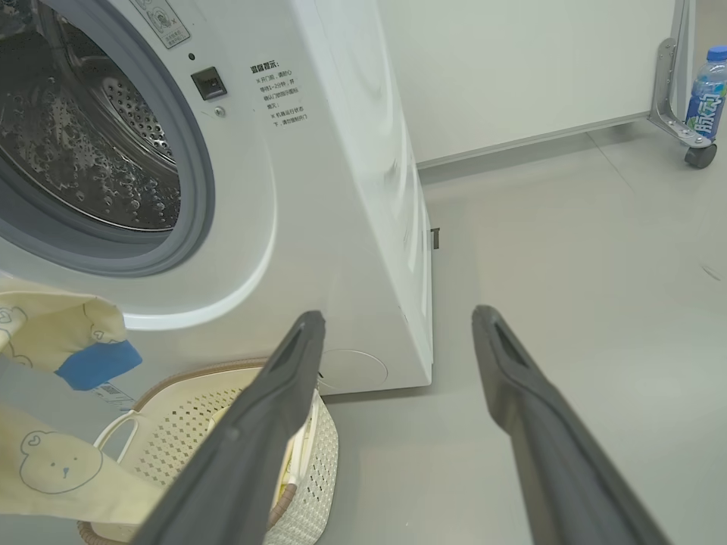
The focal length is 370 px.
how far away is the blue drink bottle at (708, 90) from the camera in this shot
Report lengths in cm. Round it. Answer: 76 centimeters
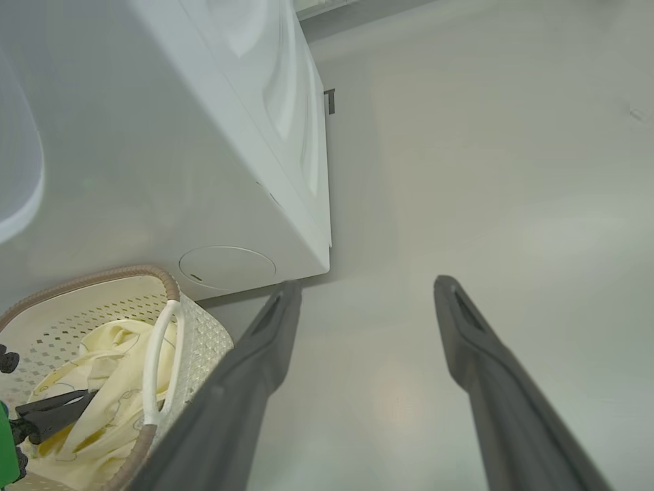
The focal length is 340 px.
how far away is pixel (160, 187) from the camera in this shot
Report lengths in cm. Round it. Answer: 32 centimeters
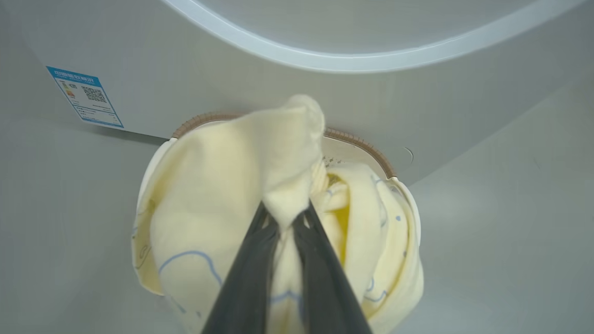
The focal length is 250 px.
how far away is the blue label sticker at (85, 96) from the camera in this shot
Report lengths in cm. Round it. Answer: 33 centimeters
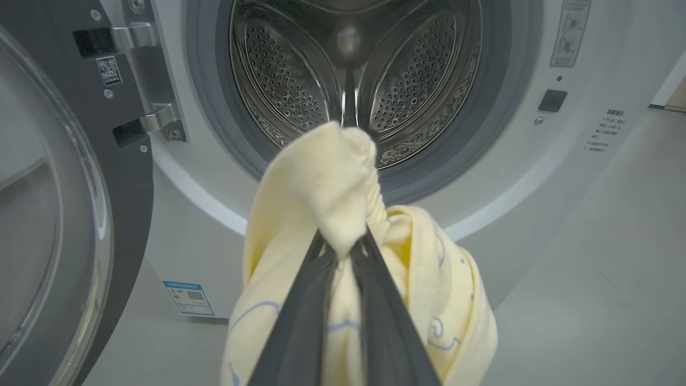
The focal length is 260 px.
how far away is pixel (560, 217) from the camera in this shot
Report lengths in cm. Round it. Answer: 34 centimeters
